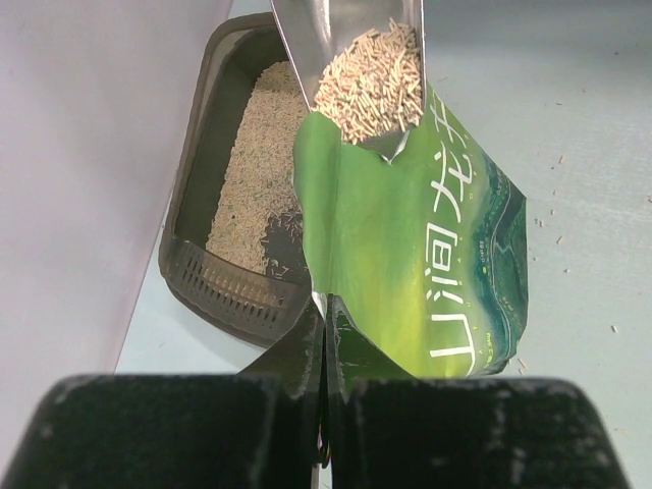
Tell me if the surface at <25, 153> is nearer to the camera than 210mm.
no
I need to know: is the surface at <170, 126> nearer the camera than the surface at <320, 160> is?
no
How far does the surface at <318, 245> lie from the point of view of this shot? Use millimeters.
137
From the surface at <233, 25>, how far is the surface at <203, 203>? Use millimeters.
212
